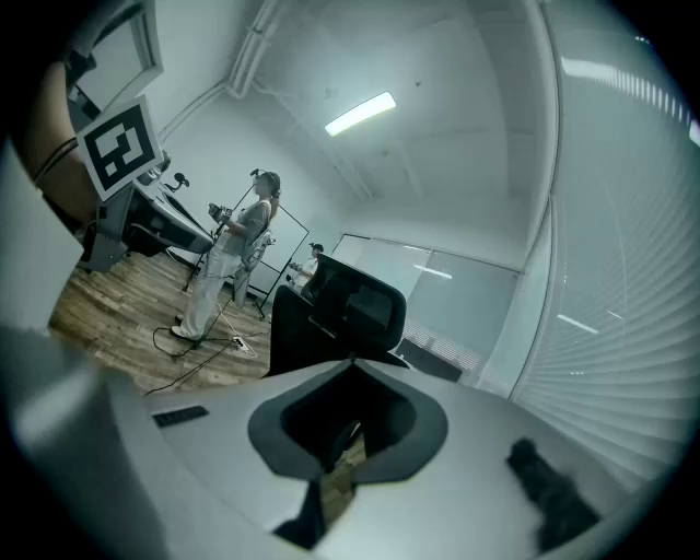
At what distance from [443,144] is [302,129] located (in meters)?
2.906

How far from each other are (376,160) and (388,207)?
104.1cm

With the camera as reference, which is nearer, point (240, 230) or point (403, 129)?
point (240, 230)

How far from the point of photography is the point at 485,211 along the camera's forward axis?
2.153 meters

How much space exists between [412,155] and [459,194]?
1.122 meters

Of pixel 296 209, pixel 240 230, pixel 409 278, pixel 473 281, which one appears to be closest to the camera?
pixel 240 230

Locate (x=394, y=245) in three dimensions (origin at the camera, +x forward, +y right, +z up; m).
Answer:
(2.926, 0.764, 0.622)

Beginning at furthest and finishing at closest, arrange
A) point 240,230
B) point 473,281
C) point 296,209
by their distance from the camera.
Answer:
point 296,209
point 473,281
point 240,230

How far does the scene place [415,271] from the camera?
2456 millimetres

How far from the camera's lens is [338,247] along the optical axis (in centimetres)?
389.0

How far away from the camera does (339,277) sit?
1.346 feet

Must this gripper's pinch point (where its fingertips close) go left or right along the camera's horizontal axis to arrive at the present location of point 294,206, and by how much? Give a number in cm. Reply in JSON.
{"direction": "left", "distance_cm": 121.4}

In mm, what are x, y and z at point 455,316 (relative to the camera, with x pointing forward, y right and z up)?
(1839, 1283, -460)

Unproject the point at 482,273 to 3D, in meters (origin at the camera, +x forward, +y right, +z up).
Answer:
(1.852, 1.722, 0.075)

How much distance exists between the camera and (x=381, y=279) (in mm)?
2751

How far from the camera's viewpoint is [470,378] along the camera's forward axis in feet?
4.627

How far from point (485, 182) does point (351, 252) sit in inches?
111.78

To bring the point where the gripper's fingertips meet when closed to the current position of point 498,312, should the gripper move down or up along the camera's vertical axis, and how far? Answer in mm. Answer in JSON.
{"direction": "down", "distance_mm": 330}

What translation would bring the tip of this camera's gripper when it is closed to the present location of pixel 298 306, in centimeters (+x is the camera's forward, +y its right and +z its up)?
(40.3, -16.6, -3.4)

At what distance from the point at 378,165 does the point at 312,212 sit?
69.61 inches

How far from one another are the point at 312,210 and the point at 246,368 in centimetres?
325.5

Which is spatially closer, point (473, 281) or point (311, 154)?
point (473, 281)

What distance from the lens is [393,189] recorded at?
3.461 meters

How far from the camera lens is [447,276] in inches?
83.81

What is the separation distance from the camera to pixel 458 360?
1.585 metres

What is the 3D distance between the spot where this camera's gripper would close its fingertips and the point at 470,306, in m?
2.245

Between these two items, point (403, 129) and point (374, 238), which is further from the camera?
point (374, 238)
